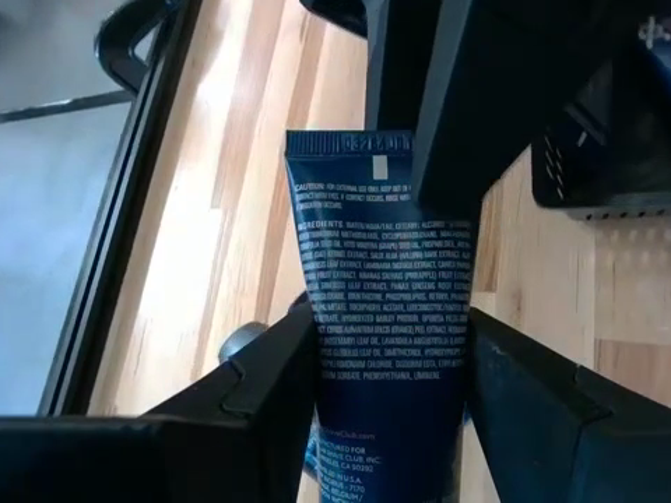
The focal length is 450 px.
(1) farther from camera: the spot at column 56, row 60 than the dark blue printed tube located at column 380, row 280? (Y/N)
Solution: Y
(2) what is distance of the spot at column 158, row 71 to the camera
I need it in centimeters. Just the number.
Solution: 39
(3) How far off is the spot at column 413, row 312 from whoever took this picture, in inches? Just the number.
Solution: 3
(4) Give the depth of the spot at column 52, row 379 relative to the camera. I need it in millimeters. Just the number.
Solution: 326
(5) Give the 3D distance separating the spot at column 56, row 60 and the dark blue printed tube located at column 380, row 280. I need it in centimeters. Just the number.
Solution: 298
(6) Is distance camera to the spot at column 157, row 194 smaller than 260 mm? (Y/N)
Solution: N
